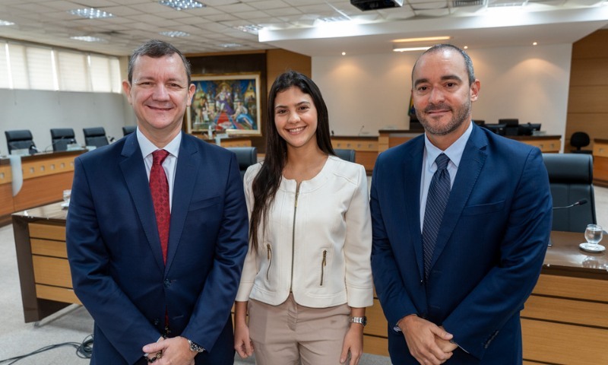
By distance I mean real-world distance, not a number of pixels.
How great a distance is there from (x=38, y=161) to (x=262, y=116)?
7.48 meters

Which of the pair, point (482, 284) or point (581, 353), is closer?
point (482, 284)

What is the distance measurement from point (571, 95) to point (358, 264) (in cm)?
1160

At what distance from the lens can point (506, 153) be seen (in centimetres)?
133

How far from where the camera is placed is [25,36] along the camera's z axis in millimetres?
9633

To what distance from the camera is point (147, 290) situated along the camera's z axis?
4.52 ft

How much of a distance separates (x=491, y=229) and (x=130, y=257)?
120 centimetres

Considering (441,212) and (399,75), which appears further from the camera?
(399,75)

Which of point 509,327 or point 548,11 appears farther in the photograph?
point 548,11

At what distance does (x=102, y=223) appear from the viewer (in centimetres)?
134

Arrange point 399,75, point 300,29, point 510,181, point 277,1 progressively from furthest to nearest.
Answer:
point 399,75
point 300,29
point 277,1
point 510,181

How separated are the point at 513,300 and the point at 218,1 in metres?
6.73

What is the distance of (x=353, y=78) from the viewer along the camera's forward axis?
11656 mm

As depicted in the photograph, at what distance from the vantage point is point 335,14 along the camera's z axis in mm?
7773

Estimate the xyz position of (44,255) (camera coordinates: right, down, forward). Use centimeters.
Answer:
(-200, 56, 309)

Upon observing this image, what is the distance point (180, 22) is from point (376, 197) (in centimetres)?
801

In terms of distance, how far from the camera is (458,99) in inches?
52.2

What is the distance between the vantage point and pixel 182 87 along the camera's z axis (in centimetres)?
138

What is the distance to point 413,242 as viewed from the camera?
4.63 feet

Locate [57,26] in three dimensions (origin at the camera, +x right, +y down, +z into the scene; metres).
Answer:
(-5.23, -3.32, 8.52)

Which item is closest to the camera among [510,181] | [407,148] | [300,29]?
[510,181]

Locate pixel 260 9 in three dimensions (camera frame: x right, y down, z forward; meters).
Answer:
(-0.79, -3.14, 7.28)

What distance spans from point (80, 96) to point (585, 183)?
12635 mm
